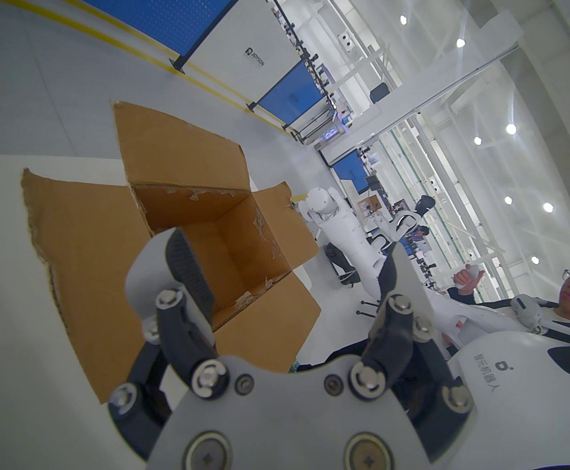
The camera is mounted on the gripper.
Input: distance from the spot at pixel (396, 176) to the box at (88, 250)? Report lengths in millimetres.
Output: I get 7576 mm.
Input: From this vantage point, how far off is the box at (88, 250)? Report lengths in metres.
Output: I'd estimate 0.235 m.
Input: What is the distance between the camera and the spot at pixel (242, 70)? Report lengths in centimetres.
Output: Roughly 271.3 cm from the viewpoint.
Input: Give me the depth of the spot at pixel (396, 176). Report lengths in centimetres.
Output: Somewhere near 649.0 cm.
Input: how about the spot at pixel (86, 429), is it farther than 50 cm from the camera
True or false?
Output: False
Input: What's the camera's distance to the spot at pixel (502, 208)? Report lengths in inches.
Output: Estimated at 209.9 in.
